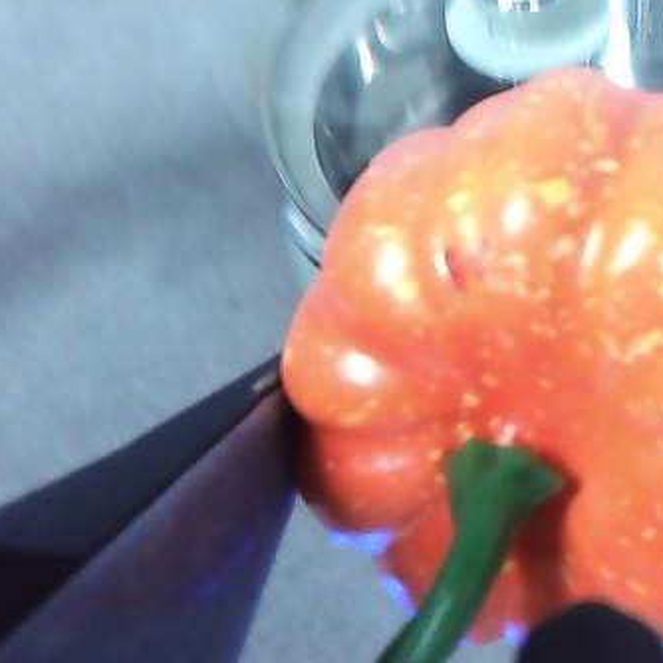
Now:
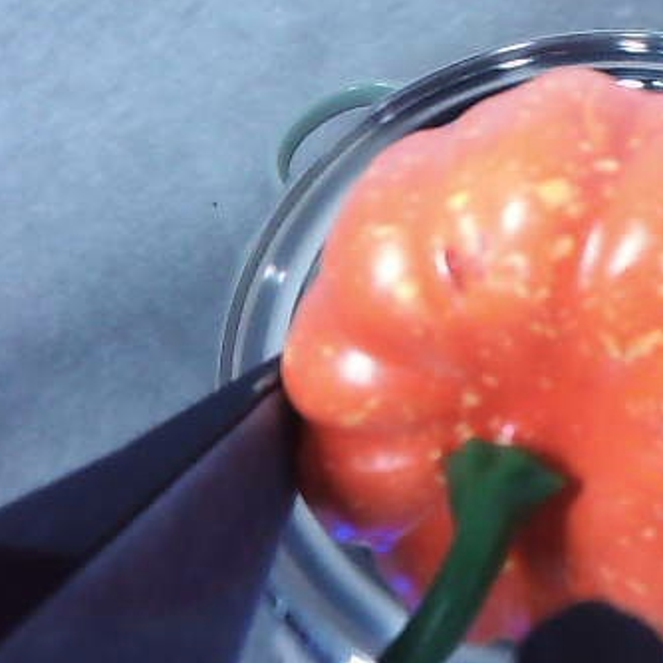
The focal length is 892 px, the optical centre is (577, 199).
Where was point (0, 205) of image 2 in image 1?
[15, 78]
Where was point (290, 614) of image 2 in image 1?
on the gripper
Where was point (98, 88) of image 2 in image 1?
out of view
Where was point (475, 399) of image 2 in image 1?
moved
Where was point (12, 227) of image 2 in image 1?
[29, 95]
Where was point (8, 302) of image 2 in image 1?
[33, 152]
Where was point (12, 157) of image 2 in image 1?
[21, 41]
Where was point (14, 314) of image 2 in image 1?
[40, 161]
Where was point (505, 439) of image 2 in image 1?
moved
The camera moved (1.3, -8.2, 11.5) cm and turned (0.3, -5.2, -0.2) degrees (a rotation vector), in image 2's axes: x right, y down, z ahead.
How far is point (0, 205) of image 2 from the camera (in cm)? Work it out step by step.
Match in image 1: (15, 78)
Lens distortion: small
Without the rotation = (15, 78) rotated by (-0.3, 5.2, 0.2) degrees = (123, 87)
Parallax in x = 123 - 0 = 123 px
Pixels from centre = 123 - 577 = -454 px
Depth = (focal length · move right - pixels from centre · move ahead) / parallax = (892 · 1.3 - (-454) · 11.5) / 123 = (1159.6 - (-5221)) / 123 = 6380.6 / 123 = 51.9 cm
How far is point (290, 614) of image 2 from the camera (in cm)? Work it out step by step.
Match in image 1: it moves with the camera, so can't triangulate
Depth by eye ≈ 5.2 cm
